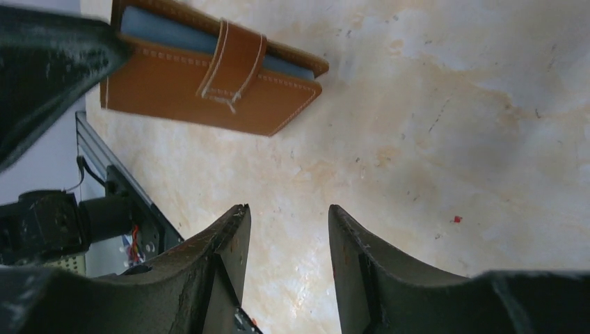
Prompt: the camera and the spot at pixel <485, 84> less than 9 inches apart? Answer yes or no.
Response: yes

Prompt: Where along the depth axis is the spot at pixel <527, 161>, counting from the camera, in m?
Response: about 0.126 metres

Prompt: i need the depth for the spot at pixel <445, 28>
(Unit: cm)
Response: about 13.8 centimetres

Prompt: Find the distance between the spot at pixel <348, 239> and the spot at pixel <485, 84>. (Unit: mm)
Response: about 96 millimetres

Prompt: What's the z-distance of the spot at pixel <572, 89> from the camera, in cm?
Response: about 11.3 centimetres

